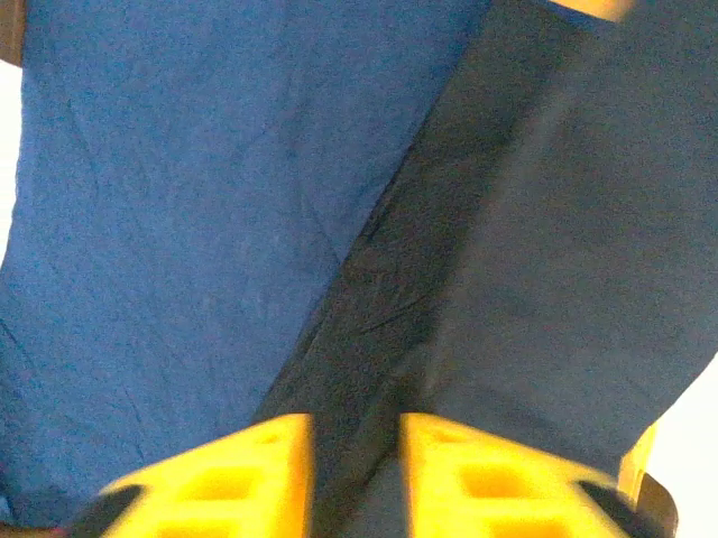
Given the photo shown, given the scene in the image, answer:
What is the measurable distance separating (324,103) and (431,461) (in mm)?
100

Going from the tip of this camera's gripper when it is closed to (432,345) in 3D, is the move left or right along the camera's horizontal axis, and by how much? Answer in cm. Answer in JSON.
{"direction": "right", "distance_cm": 2.1}

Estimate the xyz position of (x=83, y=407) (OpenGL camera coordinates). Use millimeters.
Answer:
(-86, -44, -139)

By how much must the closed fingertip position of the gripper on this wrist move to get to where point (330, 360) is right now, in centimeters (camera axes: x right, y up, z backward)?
(-0.8, 0.8, -4.1)

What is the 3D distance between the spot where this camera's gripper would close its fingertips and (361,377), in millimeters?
38

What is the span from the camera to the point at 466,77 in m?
0.123

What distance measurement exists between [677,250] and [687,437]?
11.3cm

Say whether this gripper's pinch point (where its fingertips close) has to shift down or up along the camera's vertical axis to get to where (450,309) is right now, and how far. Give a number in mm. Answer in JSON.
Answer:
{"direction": "up", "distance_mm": 24}

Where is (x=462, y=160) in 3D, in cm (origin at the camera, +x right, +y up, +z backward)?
(3.1, 3.1, -12.5)

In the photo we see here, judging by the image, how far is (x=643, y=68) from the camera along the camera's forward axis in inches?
4.47

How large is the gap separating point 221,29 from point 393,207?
6.9 cm

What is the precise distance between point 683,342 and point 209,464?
12.6cm

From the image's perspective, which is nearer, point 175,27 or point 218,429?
point 175,27

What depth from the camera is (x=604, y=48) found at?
0.115 m

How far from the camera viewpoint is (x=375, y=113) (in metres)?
0.128

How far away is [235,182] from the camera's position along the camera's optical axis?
13.2 cm

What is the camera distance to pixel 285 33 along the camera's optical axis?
121 millimetres

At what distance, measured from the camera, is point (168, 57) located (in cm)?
12.2

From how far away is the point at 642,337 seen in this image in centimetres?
12.2

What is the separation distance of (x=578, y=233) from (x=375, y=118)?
6.6 cm

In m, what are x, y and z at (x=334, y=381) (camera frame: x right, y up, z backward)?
(-0.005, -0.033, -0.132)

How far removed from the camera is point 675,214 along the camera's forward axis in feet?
0.382

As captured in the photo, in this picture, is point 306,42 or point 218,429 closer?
point 306,42

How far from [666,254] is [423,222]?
67 mm
